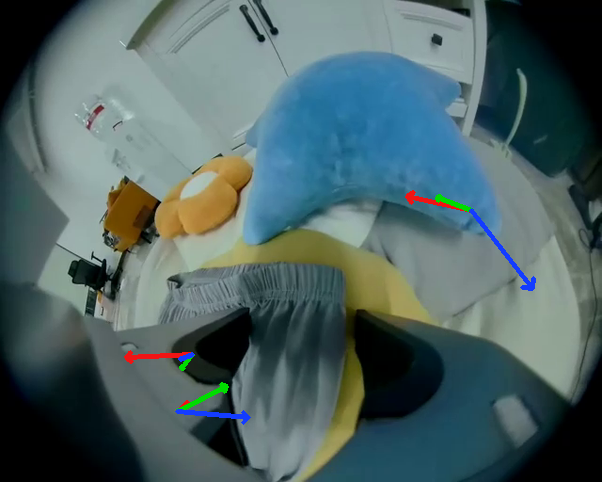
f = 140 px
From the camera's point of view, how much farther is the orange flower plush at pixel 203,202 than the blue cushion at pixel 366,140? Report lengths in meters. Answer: 0.163 meters
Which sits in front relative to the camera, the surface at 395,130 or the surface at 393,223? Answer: The surface at 395,130
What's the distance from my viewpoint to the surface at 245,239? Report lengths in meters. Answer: 0.170 meters
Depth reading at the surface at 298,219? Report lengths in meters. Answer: 0.158 meters
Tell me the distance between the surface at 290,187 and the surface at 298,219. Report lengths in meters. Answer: 0.041 meters
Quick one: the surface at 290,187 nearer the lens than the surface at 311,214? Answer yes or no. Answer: Yes
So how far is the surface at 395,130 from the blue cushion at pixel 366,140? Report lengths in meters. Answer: 0.022 meters
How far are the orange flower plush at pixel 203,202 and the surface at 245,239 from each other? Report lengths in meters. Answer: 0.167 meters
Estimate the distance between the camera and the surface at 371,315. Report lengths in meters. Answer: 0.073 meters
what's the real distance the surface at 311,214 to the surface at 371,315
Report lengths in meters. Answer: 0.126 meters
